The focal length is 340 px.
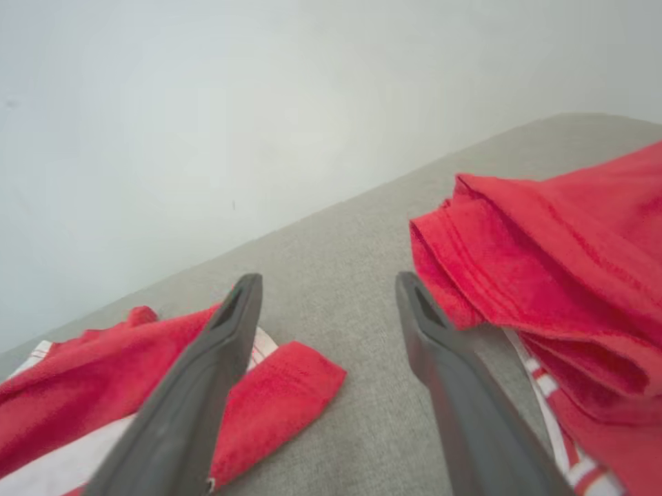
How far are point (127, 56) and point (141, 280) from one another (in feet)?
1.063

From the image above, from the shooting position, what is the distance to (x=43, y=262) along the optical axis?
0.514m

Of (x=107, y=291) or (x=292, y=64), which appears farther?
(x=107, y=291)

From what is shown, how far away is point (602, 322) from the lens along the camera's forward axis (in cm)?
11.8

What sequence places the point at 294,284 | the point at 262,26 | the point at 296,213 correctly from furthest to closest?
the point at 296,213 → the point at 262,26 → the point at 294,284

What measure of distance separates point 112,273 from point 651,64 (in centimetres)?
88.0

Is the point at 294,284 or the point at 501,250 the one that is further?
the point at 294,284

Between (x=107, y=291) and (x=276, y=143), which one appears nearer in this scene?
(x=276, y=143)

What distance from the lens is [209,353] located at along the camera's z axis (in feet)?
0.256

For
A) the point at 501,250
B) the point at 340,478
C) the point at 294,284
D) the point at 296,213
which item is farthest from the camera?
the point at 296,213

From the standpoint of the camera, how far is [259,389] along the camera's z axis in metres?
0.171

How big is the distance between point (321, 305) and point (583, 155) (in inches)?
9.56

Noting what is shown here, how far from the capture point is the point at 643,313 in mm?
104

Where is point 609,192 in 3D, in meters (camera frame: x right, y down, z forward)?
(0.128, -0.026, 0.149)

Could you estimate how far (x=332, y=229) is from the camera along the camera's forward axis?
312 millimetres

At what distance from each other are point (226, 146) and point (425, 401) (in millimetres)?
422

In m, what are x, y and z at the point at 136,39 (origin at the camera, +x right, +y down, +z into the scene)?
(-0.229, -0.246, 0.395)

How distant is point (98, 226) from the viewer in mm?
498

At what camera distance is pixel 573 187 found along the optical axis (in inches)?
6.18

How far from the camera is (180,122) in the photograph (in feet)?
1.458

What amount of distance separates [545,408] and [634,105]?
0.603 metres

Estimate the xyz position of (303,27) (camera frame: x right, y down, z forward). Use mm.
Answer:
(-33, -268, 407)

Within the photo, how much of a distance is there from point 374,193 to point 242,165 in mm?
223
